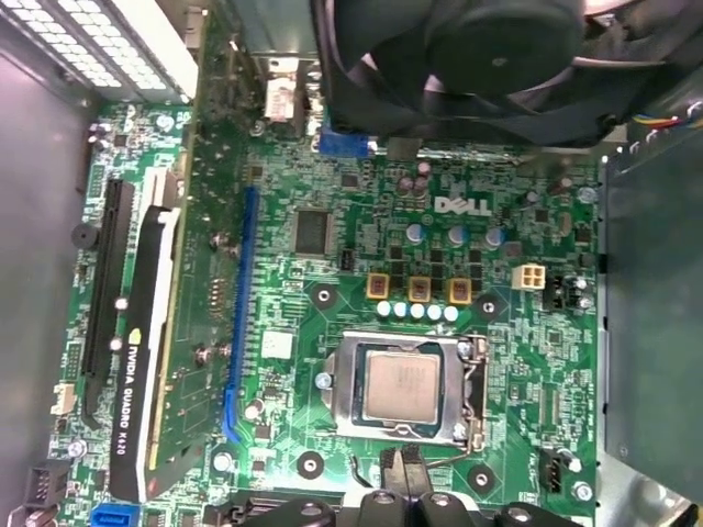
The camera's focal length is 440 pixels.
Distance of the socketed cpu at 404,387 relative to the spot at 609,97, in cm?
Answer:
13.1 centimeters.
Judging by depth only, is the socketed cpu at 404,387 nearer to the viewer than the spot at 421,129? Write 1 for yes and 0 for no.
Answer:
0
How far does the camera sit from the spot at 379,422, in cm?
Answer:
18.9 centimeters.
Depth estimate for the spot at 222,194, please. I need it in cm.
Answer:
16.1 centimeters.
